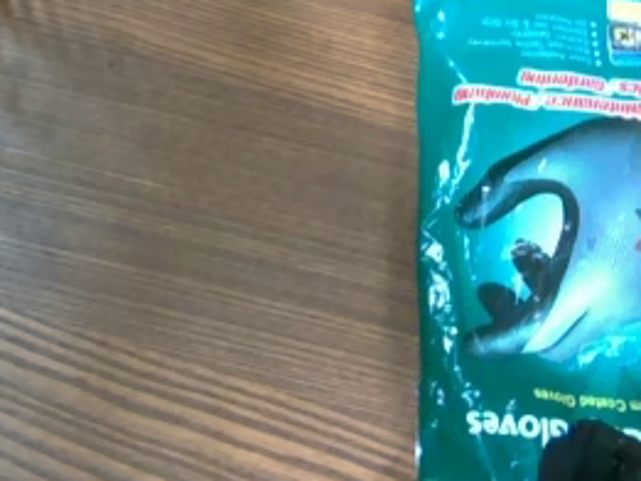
(1) Calculate the distance from the spot at pixel [401, 366] to the spot at pixel [573, 177].
(a) 3.1 cm
(b) 5.5 cm
(c) 9.9 cm
(d) 17.8 cm
Solution: c
(2) Estimate the distance from the camera to the spot at pixel [573, 177].
(a) 32.9 cm
(b) 22.8 cm
(c) 47.2 cm
(d) 15.9 cm
Solution: a
(3) From the spot at pixel [541, 15], how far is the spot at pixel [268, 212]?
(a) 29.4 cm
(b) 14.0 cm
Solution: b
(4) How far away from the viewer does the spot at pixel [268, 212] sit?
(a) 32.3 cm
(b) 48.1 cm
(c) 71.8 cm
(d) 107.1 cm
Solution: a
(5) quick q: the spot at pixel [212, 330] under 17 cm from the cam?
(a) Yes
(b) No
Solution: b
(6) What's the distance to the spot at pixel [578, 371] from the camera position?
(a) 67.2 cm
(b) 31.1 cm
Solution: b
